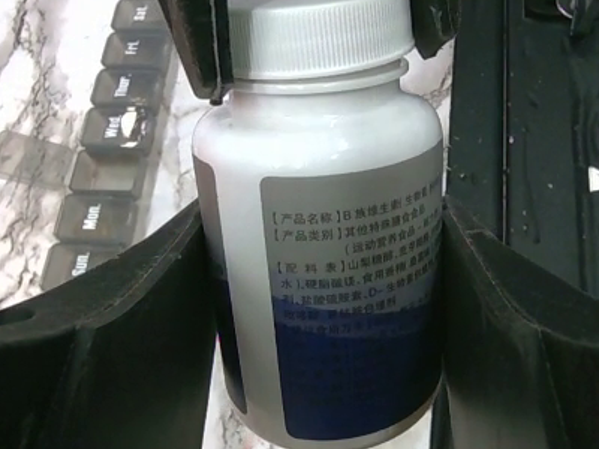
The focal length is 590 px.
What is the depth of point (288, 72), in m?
0.096
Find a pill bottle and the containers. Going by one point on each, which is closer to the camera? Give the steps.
Pill bottle: pixel (324, 280), depth ≈ 10.2 cm
Containers: pixel (99, 153), depth ≈ 34.2 cm
Comparison: 10.2 < 34.2
Answer: pill bottle
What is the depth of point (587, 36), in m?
0.397
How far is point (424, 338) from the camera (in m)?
0.116
